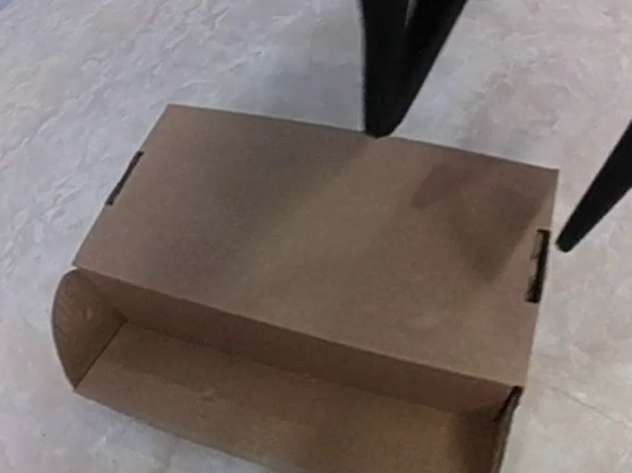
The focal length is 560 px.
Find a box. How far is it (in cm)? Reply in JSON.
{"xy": [304, 298], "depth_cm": 19.2}
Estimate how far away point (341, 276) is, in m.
0.195
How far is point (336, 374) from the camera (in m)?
0.211
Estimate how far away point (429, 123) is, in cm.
29.7
